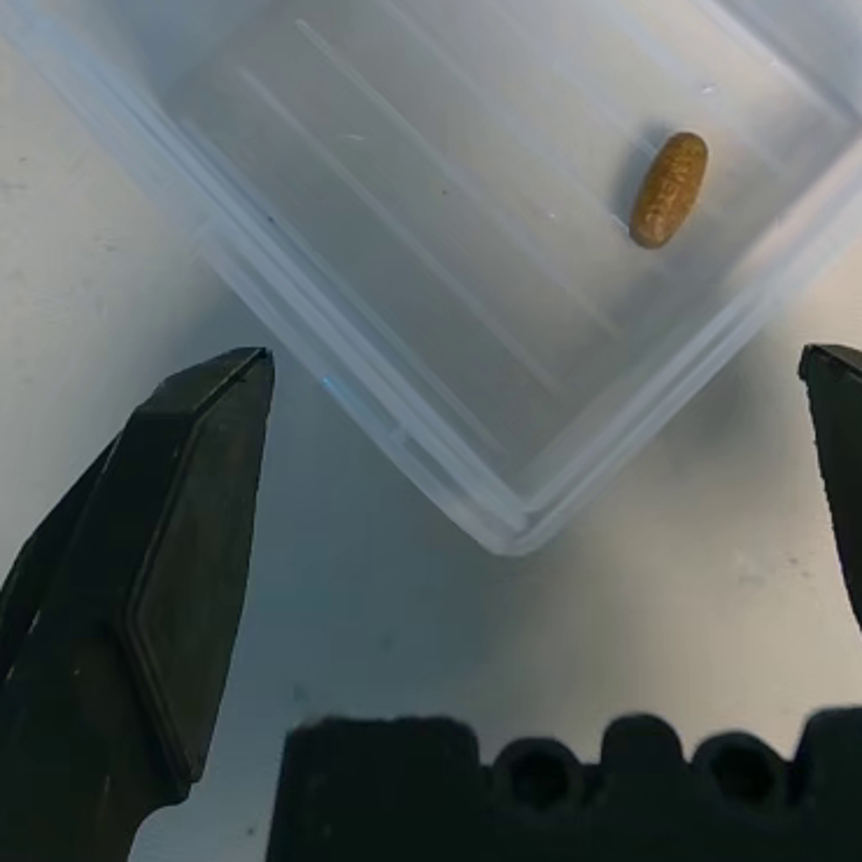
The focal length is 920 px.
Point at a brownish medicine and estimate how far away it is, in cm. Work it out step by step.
Pixel: (674, 180)
Edge pixels: (647, 245), (694, 133)
Apparent size = √((694 − 647)² + (245 − 133)²) = 121 px
Actual size ≈ 2.0 cm
Depth = focal length × actual size ÷ apparent size = 920 × 2.0 ÷ 121 = 15.2 cm
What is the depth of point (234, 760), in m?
0.14
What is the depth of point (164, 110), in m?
0.16
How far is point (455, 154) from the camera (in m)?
0.16
